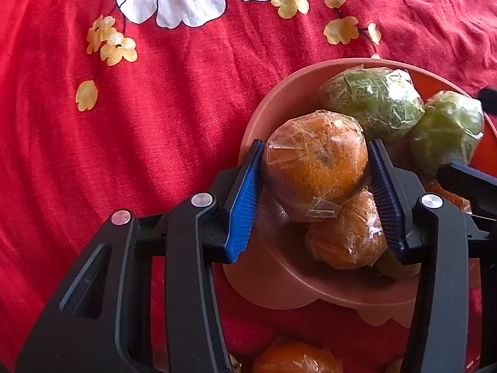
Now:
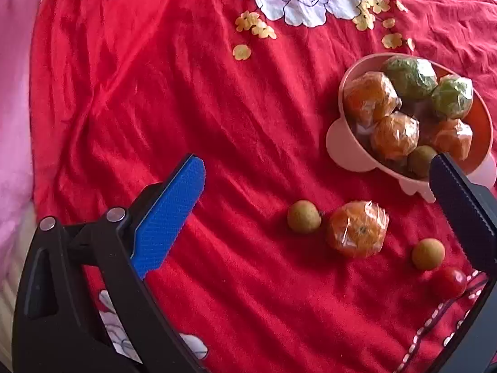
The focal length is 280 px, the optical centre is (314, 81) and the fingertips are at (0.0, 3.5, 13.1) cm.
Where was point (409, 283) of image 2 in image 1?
out of view
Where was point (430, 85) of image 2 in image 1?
[410, 120]
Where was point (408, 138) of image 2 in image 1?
[373, 245]
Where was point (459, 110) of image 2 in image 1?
[463, 162]
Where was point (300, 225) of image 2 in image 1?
out of view
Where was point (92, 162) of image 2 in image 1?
out of view
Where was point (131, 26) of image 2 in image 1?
out of view
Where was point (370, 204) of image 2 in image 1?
[309, 357]
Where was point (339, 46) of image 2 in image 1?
[246, 54]
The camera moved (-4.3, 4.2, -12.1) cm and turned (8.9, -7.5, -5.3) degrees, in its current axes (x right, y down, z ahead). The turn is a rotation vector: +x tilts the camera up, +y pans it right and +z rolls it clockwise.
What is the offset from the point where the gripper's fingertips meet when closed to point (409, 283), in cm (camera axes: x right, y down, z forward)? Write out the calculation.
In image 1: out of view, so can't triangulate
Depth ≈ 15.9 cm
Right of the camera ≈ 7.0 cm
Down from the camera ≈ 15.0 cm
From the fingertips = (right, down, depth) - fingertips = (7.0, 15.0, 15.9) - (0.0, 3.5, 13.1) = (7.0, 11.5, 2.8) cm
Would closing now pinch that exact spot? no
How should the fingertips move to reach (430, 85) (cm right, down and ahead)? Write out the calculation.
In image 1: (410, 120)
Lens distortion: small
With the camera's turn undone = (410, 120) rotated by (-8.9, 7.5, 5.3) degrees = (451, 181)
Parallax in y = 181 - 85 = 96 px
Pixels from centre = 181 - 81 = 100 px
Depth = (focal length × move down - pixels from centre × move ahead) / parallax = (280 × 4.2 - 100 × (-12.1)) / 96 = (1176 - (-1210)) / 96 = 2386 / 96 = 24.9 cm
Right of the camera ≈ 10.9 cm
Down from the camera ≈ 0.4 cm
From the fingertips = (right, down, depth) - fingertips = (10.9, 0.4, 24.9) - (0.0, 3.5, 13.1) = (10.9, -3.1, 11.8) cm
Would closing now pinch that exact spot? no
